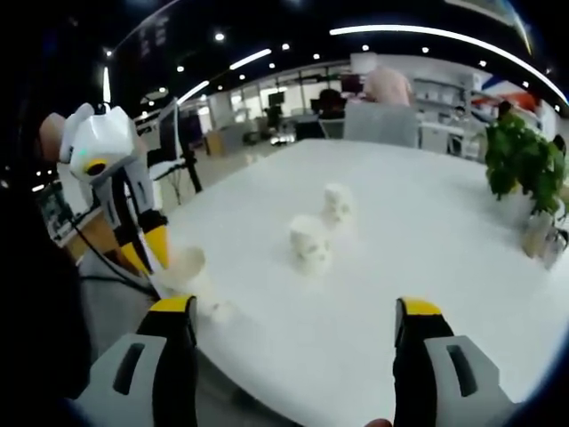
Input: How far back from the lens is the surface at x=273, y=61?
A. 815.2 centimeters B. 412.1 centimeters
Output: B
Input: Estimate the camera's range to the long white table near x=427, y=267.
A. 26.0 centimeters B. 14.3 centimeters
Output: A
Input: For my depth test, please say which of the surface at x=220, y=306 and the surface at x=369, y=269 is the farther object.
A. the surface at x=369, y=269 B. the surface at x=220, y=306
Output: A
Input: How far is the long white table near x=427, y=267 located from the surface at x=273, y=61?
A. 1156.0 centimeters B. 606.8 centimeters
Output: B
Input: the depth at the surface at x=267, y=212?
A. 82.4 centimeters B. 49.0 centimeters C. 138.6 centimeters
Output: B
Input: Length of the straight line joining the surface at x=369, y=269 and the surface at x=206, y=84?
A. 1825.9 centimeters B. 633.9 centimeters C. 373.5 centimeters D. 1075.8 centimeters
Output: B
Input: Of the surface at x=423, y=183 and the surface at x=339, y=125, which sits deeper in the scene?
A. the surface at x=339, y=125 B. the surface at x=423, y=183
Output: A
